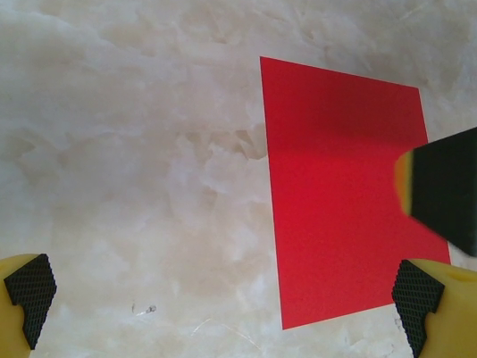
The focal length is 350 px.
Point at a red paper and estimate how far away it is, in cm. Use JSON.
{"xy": [338, 128], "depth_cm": 28.5}
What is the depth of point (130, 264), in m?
0.190
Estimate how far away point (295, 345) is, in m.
0.225
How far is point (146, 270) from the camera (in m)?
0.193
